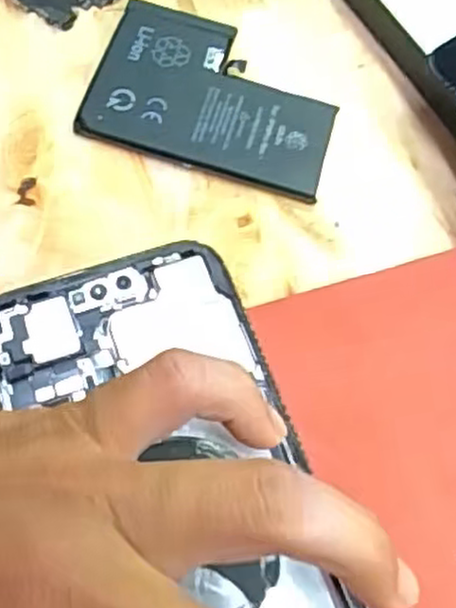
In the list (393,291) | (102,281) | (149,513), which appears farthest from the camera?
(393,291)

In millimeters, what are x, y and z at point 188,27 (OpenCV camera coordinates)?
(-15, -106, 270)

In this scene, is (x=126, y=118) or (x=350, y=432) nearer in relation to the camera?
(x=350, y=432)

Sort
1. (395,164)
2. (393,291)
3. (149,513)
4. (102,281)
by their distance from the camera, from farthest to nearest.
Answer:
(395,164)
(393,291)
(102,281)
(149,513)

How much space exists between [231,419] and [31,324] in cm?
7.0

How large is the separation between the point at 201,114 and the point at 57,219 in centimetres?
6.4

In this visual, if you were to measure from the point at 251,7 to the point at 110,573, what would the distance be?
0.226m

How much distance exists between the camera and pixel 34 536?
5.34 inches

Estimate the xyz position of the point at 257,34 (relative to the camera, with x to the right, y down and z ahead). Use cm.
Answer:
(1.2, -10.5, 27.6)

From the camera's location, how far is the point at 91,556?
13.8cm

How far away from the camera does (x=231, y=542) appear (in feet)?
0.481

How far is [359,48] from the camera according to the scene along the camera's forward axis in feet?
0.921

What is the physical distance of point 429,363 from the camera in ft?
0.765

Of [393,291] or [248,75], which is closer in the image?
[393,291]

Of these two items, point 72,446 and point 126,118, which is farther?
point 126,118

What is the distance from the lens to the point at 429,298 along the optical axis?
24.1 centimetres

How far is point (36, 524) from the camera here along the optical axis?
137mm

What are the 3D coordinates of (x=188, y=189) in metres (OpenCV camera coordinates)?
(-0.014, -0.040, 0.252)

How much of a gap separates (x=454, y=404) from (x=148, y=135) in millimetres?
135

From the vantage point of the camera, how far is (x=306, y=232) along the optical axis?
0.251 metres

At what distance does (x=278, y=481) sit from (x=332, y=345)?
3.53 inches

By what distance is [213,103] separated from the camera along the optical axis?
0.259 metres

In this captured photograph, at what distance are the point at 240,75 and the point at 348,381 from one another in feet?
0.400
